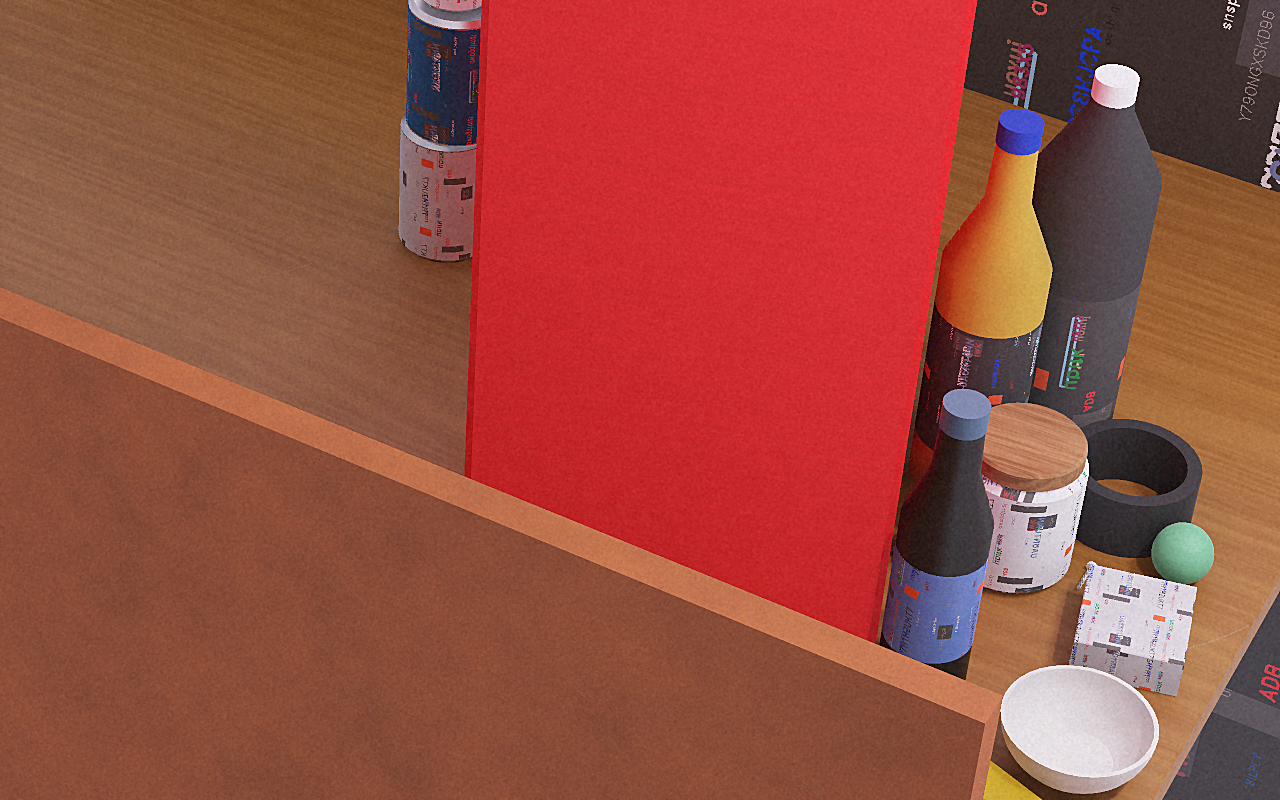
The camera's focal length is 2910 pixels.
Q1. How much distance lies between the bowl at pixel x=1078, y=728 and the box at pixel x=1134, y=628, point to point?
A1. 0.09 m

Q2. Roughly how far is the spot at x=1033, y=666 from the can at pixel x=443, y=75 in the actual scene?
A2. 0.62 m

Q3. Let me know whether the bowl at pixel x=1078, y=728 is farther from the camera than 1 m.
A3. yes

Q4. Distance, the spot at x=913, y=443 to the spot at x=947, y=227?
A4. 0.32 m

